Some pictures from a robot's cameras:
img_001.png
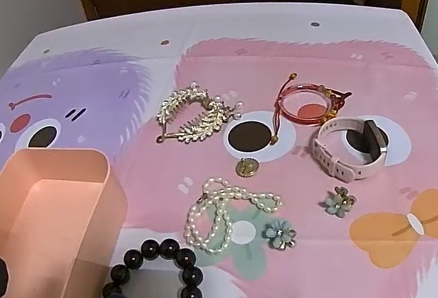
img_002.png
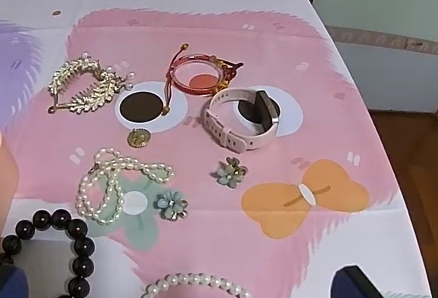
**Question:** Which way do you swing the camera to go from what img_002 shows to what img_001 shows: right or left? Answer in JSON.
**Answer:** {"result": "left"}

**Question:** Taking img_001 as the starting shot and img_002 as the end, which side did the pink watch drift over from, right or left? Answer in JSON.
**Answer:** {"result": "right"}

